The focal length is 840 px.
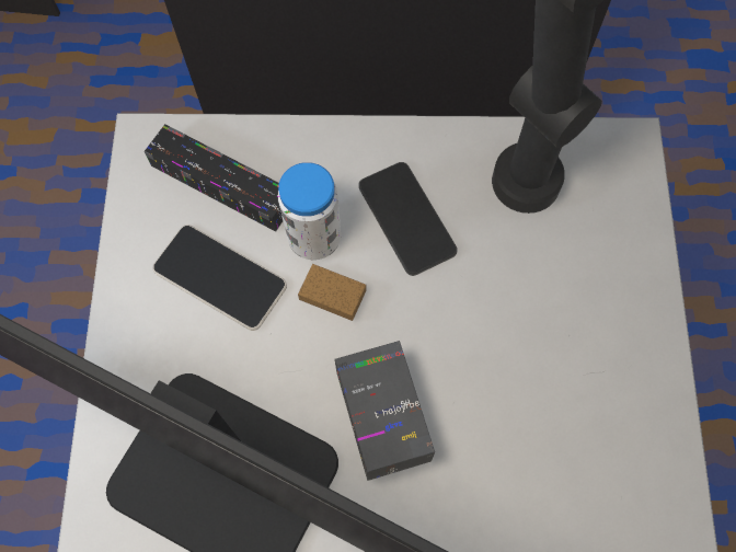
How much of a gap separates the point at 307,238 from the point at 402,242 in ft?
0.429

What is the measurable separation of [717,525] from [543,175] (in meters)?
1.180

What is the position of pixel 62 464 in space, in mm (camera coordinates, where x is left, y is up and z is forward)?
(673, -417, 1874)

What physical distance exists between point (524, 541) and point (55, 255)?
1507 millimetres

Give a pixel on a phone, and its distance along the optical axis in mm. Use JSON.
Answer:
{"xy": [407, 218], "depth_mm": 1052}

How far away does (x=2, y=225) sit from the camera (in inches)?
82.17

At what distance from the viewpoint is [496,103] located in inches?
65.91

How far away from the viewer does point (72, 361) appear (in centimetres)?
54.4

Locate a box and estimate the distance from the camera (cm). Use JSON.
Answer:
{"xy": [383, 410], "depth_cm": 90.8}

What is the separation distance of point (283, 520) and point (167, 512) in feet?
0.417

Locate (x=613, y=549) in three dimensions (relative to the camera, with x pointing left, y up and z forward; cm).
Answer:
(-26.9, -29.9, 91.4)

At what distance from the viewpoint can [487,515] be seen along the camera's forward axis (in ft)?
3.046

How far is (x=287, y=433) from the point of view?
37.53 inches

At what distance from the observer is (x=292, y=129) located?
43.64 inches

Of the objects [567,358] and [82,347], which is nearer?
[567,358]

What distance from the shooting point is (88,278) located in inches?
80.08

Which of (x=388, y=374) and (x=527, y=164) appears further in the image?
(x=527, y=164)

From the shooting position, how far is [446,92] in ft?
5.383
